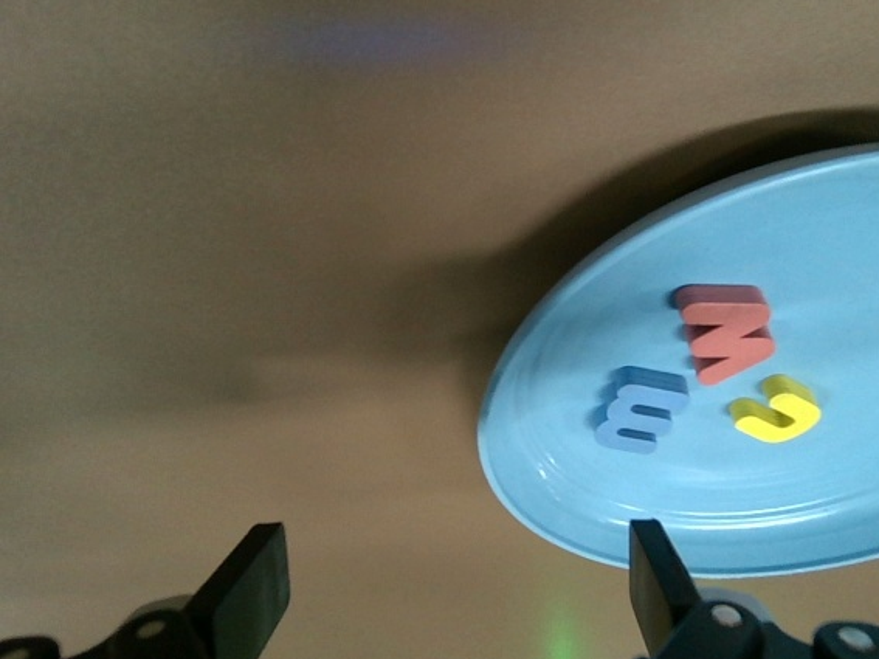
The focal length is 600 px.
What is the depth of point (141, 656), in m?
0.097
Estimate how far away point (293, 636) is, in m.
0.380
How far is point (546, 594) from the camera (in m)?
0.329
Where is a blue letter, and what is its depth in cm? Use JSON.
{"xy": [644, 408], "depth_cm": 20.2}
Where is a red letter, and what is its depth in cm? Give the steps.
Pixel: (723, 332)
Endpoints: (688, 339), (769, 312)
Span in the image = √((769 - 688)² + (339 - 312)²) = 85 px
True span ≈ 2.4 cm
Distance = focal length × true span / span in the image = 600 × 2.4 / 85 = 16.9 cm
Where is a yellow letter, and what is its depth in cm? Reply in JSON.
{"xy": [774, 411], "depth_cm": 20.5}
